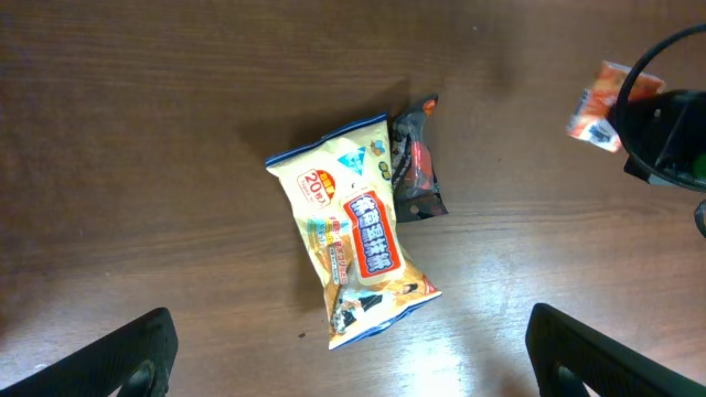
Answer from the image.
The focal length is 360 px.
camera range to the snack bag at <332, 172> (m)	0.358
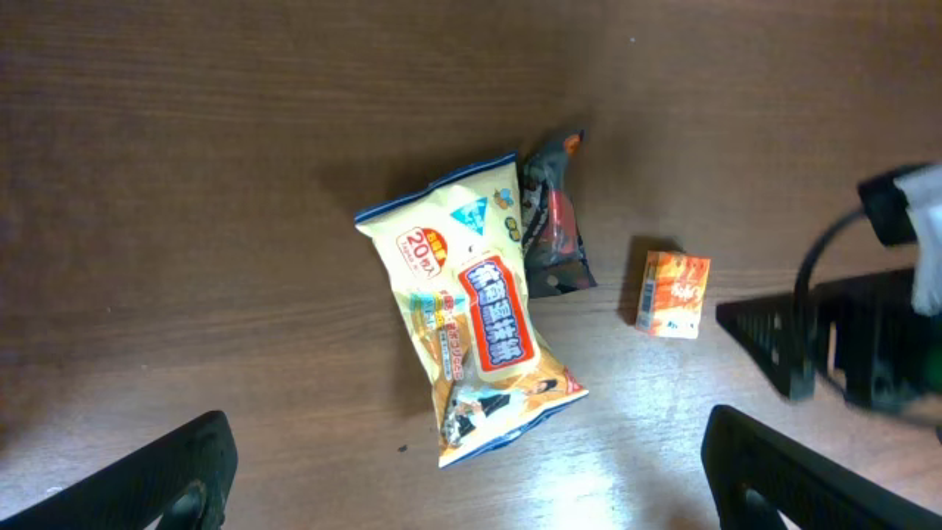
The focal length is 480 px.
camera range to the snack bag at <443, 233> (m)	0.359
